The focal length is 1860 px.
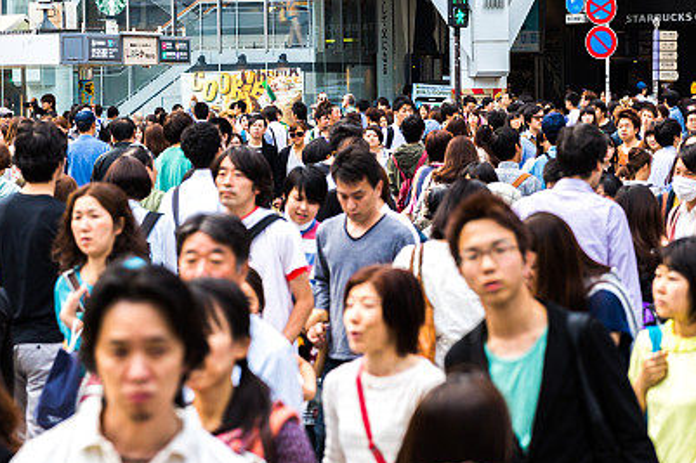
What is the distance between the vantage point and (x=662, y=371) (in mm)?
6208

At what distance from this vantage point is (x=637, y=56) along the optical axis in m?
48.9

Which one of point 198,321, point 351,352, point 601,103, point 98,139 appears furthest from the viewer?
point 601,103

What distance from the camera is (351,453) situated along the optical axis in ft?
17.7

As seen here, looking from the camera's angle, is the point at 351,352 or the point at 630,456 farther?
the point at 351,352

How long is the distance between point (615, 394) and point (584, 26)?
4427 centimetres

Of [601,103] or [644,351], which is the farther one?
[601,103]

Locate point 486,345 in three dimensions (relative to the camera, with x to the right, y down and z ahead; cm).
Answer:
(39, 32, 519)

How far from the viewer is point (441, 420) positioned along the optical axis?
4.01 m

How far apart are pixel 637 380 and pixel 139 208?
17.2 ft

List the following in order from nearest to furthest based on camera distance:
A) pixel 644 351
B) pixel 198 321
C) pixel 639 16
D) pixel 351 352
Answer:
pixel 198 321 → pixel 644 351 → pixel 351 352 → pixel 639 16

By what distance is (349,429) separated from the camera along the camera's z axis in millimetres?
5378

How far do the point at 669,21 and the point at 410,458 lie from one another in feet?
146

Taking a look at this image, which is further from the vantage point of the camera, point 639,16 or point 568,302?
point 639,16

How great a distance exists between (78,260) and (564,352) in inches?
136

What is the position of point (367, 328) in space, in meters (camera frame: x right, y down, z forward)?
(0.06, 0.28, 5.43)

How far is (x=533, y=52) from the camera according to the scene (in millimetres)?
47387

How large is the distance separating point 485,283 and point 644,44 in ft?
145

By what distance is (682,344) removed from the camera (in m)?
6.24

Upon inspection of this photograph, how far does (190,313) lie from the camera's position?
13.7ft

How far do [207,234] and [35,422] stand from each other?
165cm

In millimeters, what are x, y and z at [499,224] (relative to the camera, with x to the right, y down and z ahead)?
(420, -19, 5179)

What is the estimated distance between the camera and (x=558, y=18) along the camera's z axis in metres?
49.3
